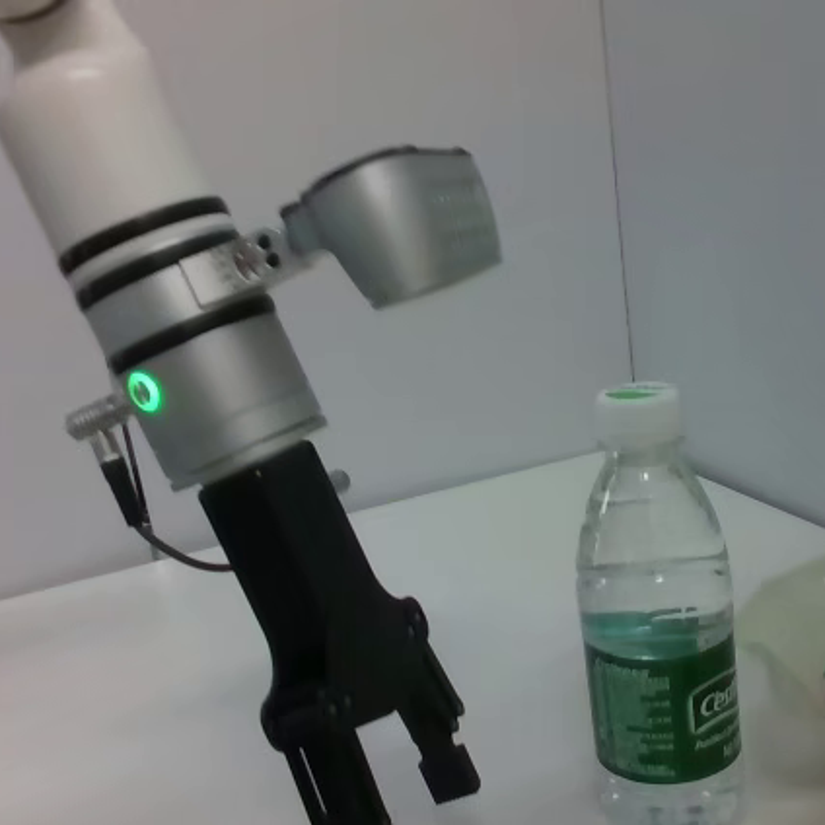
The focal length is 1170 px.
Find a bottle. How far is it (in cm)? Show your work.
Location: (652, 553)
Opposite edges: (583, 616), (733, 607)
Apparent span = √((733 - 583)² + (616 - 607)²) = 150 px
True span ≈ 5.7 cm
Distance = focal length · true span / apparent span = 1170 · 5.7 / 150 = 44.5 cm
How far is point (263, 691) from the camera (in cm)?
63.8
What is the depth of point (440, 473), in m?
0.94
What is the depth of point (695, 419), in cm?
91.0
